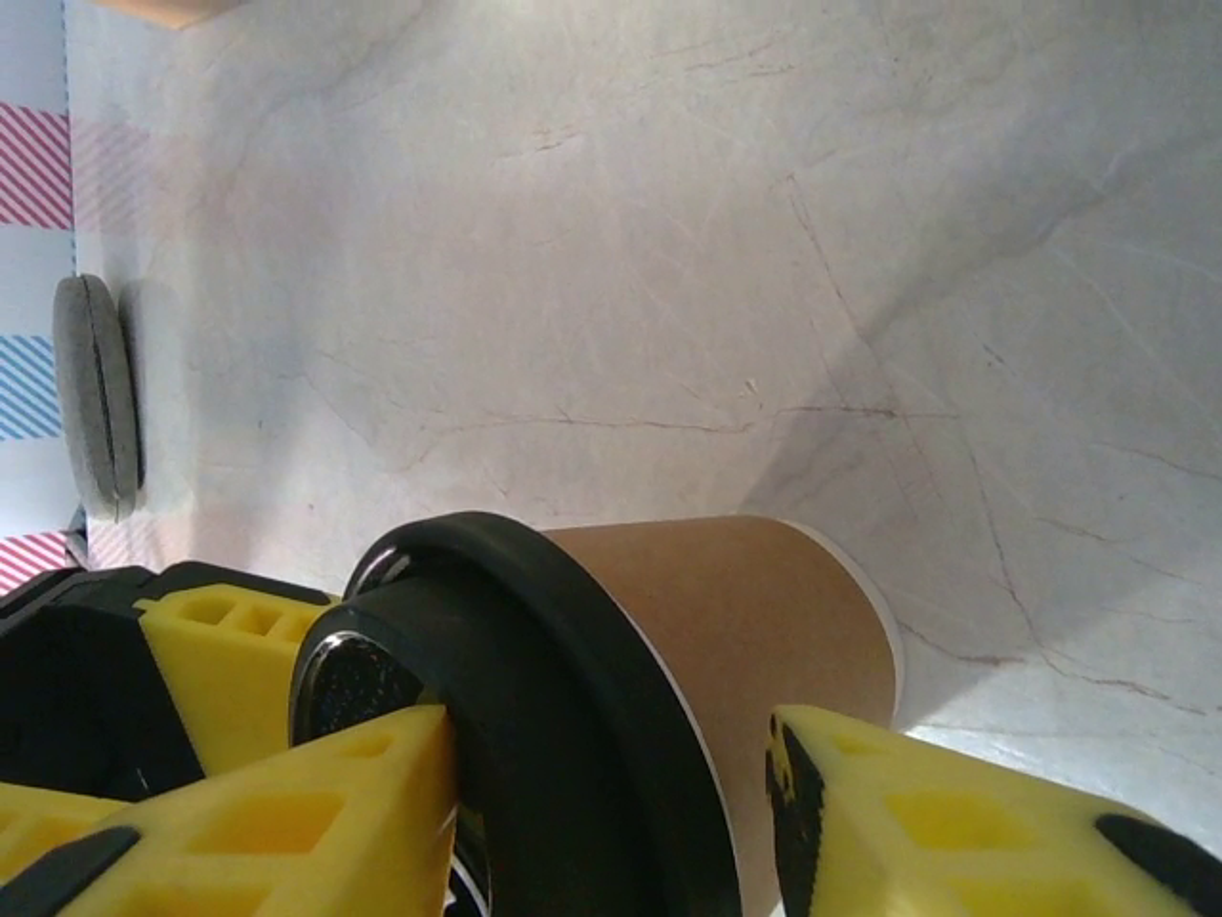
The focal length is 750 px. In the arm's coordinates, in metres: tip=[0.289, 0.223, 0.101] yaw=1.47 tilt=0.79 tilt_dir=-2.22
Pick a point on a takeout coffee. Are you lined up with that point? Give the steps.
Takeout coffee: at (747, 631)
Going straight down, the gripper lands at: (614, 744)
Offset right in the picture ≈ -0.003 m
Offset up in the picture ≈ 0.005 m
Picture right, in the arm's axes = (cos(yaw), sin(yaw)) = (cos(1.47), sin(1.47)) = (0.101, 0.995)
Picture up, in the arm's axes = (-sin(yaw), cos(yaw)) = (-0.995, 0.101)
Move = offset right × picture right + offset up × picture up = -0.003 × (0.101, 0.995) + 0.005 × (-0.995, 0.101) = (-0.005, -0.002) m
Target = tip + move = (0.289, 0.223) + (-0.005, -0.002) = (0.284, 0.221) m
Length of the move = √((-0.005)² + (-0.002)²) = 0.005 m
Lined up (within 0.02 m)? 0.005 < 0.02, so yes
